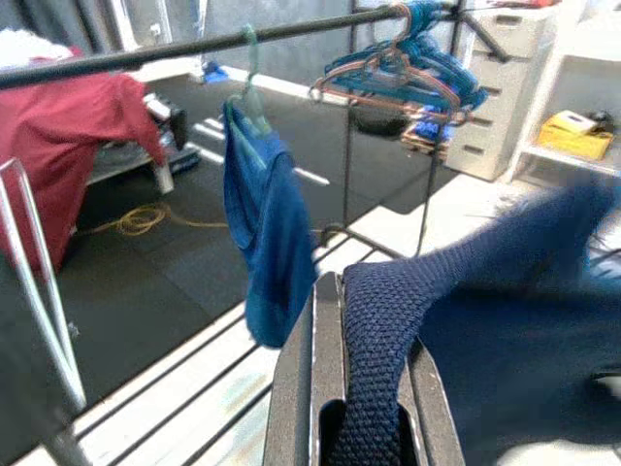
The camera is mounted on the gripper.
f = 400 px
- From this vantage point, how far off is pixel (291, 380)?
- That's 2.6 in.
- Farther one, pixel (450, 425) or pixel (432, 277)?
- Pixel (432, 277) is more distant.
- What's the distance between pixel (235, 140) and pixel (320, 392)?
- Close to 21.6 in.
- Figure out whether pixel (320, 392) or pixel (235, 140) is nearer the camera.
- Pixel (320, 392) is nearer the lens.
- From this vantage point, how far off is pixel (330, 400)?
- Depth: 2.4 in.
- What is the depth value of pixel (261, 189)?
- About 22.1 in.
